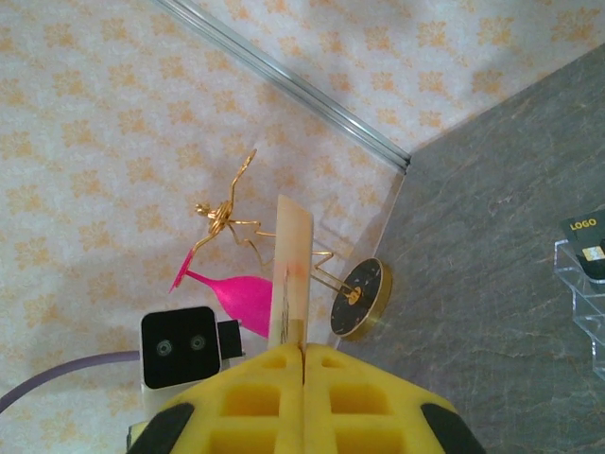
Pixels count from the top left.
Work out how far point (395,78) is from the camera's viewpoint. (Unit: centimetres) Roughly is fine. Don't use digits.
Sixty-nine centimetres.
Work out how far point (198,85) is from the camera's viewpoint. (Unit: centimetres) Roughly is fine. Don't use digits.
Seventy-five centimetres.
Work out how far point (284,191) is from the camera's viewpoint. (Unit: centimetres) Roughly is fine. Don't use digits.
Seventy-eight centimetres.
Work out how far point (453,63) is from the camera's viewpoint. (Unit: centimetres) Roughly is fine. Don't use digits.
Sixty-one centimetres.
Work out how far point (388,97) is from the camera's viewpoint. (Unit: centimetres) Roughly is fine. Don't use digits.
Seventy-four centimetres.
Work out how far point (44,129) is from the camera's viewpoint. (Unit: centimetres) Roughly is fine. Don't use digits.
Sixty-four centimetres.
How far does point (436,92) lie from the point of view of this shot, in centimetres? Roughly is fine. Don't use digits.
Sixty-eight centimetres.
